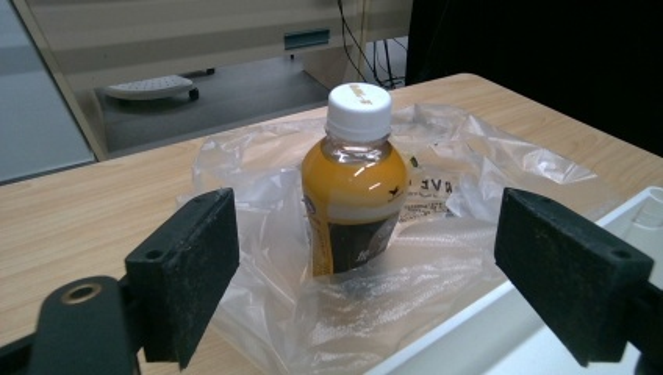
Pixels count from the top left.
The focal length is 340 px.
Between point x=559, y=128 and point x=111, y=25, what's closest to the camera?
Point x=559, y=128 is closer.
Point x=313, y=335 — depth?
Estimated at 15.5 centimeters.
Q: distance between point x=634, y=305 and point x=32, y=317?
They're about 33.0 centimeters apart.
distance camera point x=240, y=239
Roughly 20.4 centimeters.
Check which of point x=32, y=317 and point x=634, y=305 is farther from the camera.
Point x=32, y=317 is further.
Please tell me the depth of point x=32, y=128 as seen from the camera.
I'd estimate 111.8 centimeters.
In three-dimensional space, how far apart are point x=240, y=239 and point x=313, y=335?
About 7.7 centimeters apart.
